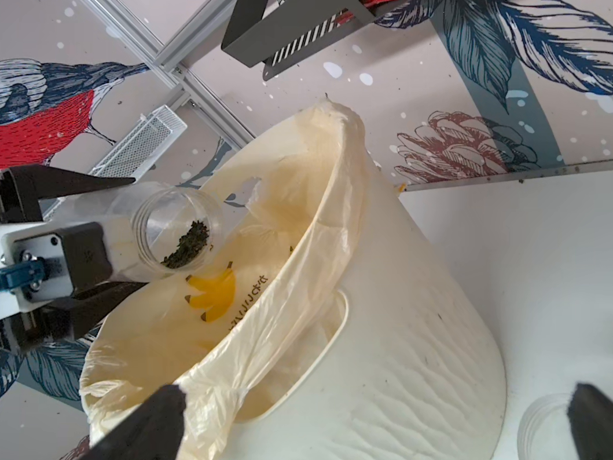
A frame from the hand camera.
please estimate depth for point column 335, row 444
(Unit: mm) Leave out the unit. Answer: 278
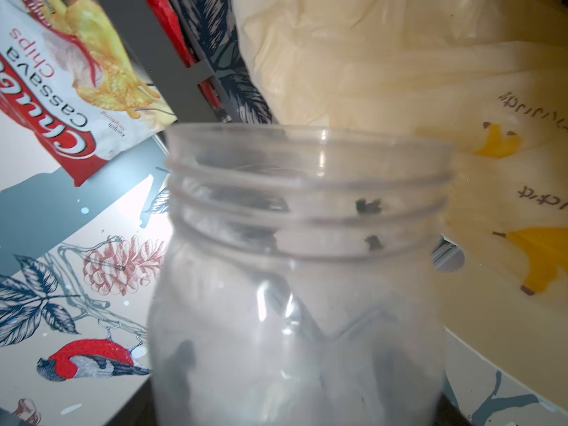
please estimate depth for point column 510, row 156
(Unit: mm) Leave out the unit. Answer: 200
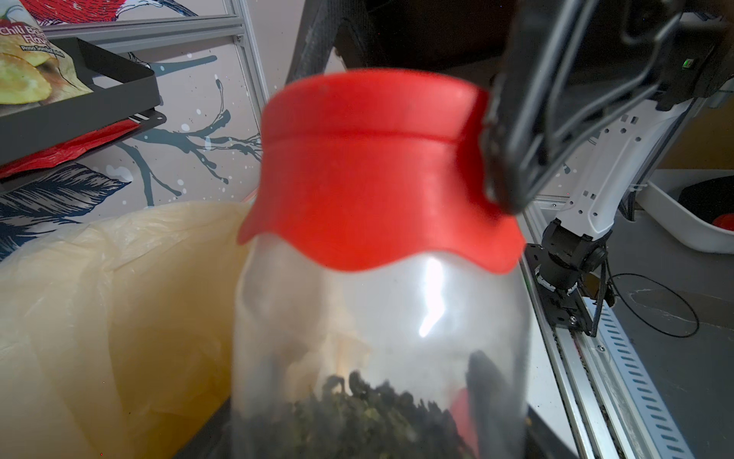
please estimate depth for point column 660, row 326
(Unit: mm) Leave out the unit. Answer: 455
